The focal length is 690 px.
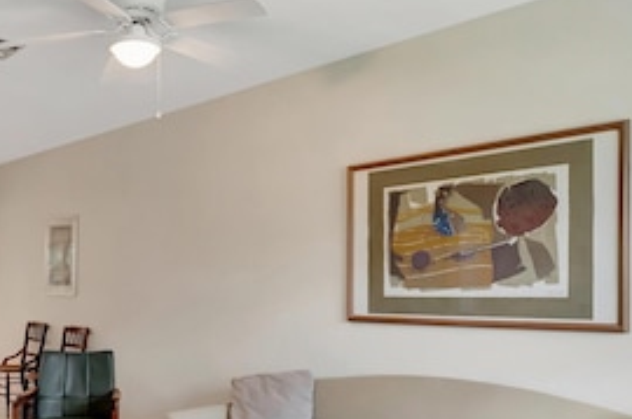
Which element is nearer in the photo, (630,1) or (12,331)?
(630,1)

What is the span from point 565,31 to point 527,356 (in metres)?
1.54

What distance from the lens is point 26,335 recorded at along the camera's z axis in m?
6.45

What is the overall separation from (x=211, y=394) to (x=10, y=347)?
335 centimetres

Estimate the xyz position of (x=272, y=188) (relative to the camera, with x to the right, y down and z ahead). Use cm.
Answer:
(-31, -13, 466)

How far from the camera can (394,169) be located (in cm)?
410

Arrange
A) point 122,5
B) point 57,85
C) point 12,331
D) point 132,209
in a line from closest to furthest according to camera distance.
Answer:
point 122,5 → point 57,85 → point 132,209 → point 12,331

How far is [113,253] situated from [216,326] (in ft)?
4.80

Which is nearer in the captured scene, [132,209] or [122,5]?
[122,5]

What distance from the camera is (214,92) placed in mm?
4952

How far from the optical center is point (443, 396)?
11.9 feet

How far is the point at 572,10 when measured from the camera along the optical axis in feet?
12.0

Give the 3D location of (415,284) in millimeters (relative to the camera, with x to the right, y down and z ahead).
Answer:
(510, 428, 3952)

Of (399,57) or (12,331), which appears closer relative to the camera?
(399,57)

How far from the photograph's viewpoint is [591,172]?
138 inches

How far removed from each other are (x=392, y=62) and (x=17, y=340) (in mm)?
5004

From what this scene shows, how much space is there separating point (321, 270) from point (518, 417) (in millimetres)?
1453

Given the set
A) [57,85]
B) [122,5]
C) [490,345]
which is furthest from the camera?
[57,85]

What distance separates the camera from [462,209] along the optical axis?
383cm

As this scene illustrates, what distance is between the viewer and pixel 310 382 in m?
4.01

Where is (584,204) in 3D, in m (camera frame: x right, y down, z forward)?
(1.17, 0.01, 3.51)

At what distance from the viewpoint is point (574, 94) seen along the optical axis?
11.9 ft

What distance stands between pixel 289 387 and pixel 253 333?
29.1 inches
